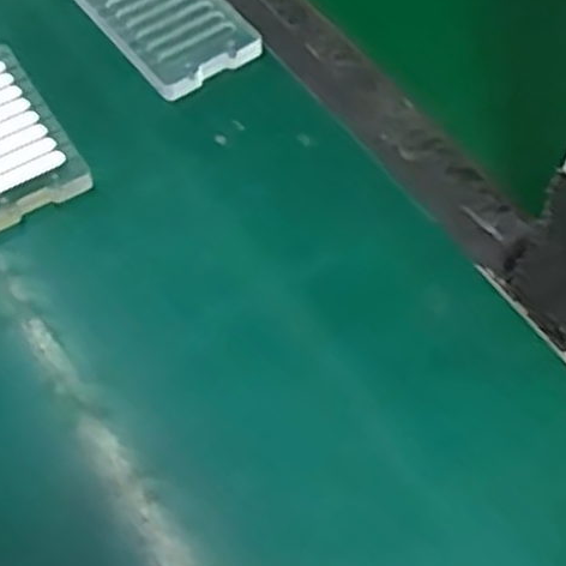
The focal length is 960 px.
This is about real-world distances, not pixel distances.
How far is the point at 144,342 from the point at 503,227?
0.193 m

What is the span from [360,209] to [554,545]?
196 millimetres

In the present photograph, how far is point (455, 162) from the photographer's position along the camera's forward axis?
20.89 inches

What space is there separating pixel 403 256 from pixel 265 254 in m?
0.070

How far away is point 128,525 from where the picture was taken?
16.21 inches

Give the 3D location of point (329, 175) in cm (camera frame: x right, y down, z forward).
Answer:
(2.4, -5.8, 52.5)

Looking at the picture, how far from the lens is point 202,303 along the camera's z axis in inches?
18.93

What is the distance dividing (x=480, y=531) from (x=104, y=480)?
165 mm

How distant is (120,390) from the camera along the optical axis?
45.2cm

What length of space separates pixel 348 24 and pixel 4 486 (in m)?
0.811

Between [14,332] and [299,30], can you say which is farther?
[299,30]

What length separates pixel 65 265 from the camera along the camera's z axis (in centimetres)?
49.3

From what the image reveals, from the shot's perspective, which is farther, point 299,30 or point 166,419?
point 299,30

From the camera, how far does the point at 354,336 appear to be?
474 mm

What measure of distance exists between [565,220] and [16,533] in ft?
0.888

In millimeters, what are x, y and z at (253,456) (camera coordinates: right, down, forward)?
(-14, 79, 434)

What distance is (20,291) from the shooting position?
0.479 metres

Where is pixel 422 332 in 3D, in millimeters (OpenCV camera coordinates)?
(67, 24, 474)

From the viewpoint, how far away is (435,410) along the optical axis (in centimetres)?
45.0

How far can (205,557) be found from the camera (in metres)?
0.409
